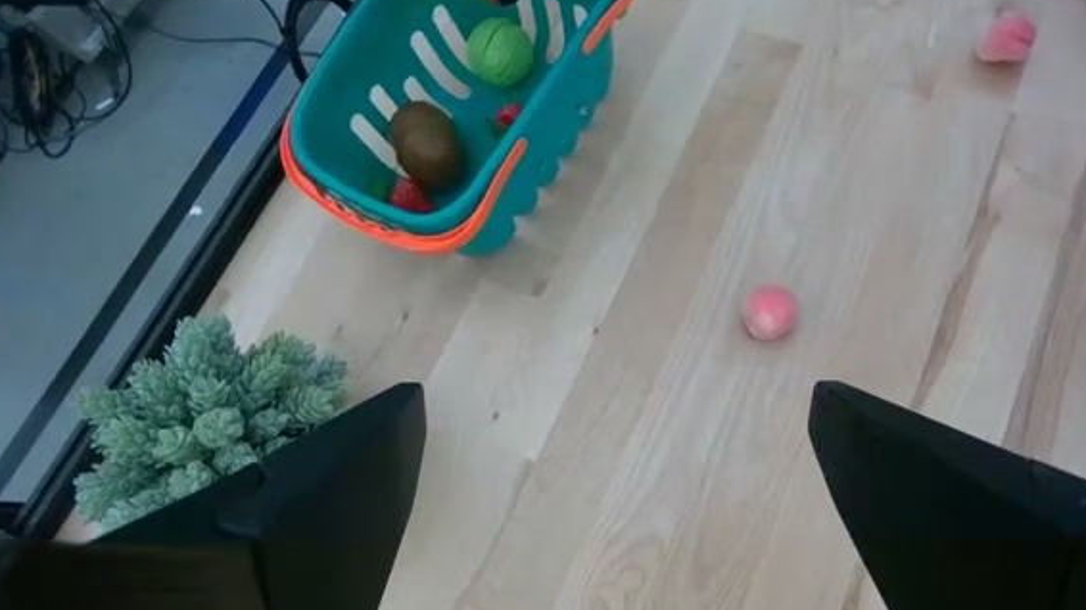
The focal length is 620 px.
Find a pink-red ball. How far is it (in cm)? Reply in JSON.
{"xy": [774, 304], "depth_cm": 36.5}
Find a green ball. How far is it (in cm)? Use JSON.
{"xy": [499, 60], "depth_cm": 46.0}
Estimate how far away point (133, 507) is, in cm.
27.7
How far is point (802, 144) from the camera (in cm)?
42.0
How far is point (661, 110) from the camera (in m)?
0.454
